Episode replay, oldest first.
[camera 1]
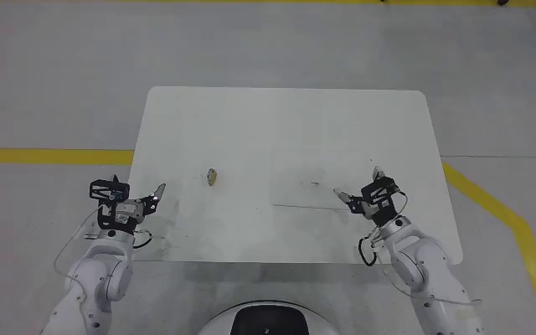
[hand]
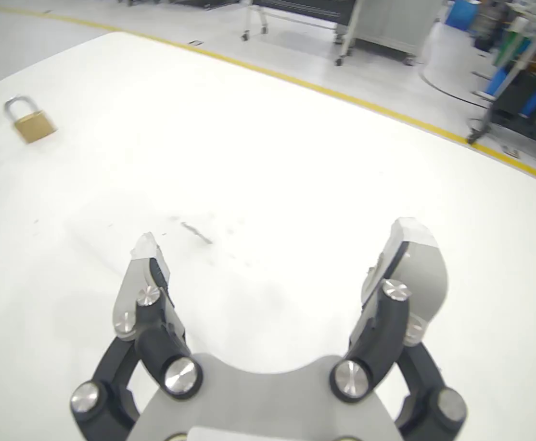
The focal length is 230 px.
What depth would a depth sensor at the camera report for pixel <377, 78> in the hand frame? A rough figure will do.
I'd estimate 218 cm.
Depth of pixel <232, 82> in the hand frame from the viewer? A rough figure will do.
I'd say 45 cm.
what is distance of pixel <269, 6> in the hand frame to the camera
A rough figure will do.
Roughly 217 cm.
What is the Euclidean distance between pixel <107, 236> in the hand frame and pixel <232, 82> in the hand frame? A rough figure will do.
Roughly 38 cm in a straight line.
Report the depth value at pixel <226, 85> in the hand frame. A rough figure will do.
I'd estimate 44 cm.
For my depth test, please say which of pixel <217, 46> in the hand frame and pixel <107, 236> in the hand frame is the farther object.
Pixel <217, 46> in the hand frame sits farther back.
